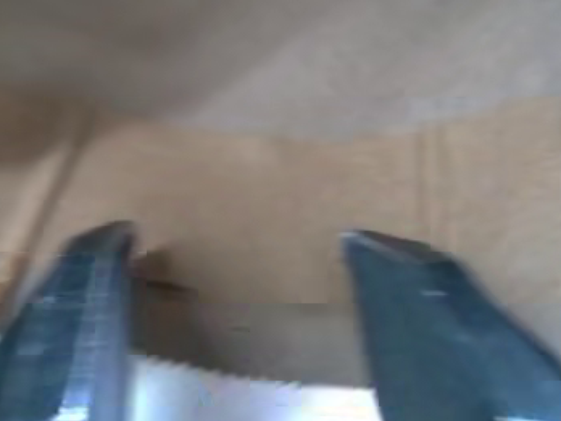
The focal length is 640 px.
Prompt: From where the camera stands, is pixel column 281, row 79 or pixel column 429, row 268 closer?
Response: Pixel column 429, row 268 is nearer the lens.

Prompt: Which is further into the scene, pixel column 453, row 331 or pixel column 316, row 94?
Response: My answer is pixel column 316, row 94.

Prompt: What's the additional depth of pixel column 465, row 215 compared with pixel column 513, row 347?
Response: Looks like 43 mm.

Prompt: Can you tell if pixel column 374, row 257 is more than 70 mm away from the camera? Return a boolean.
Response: true

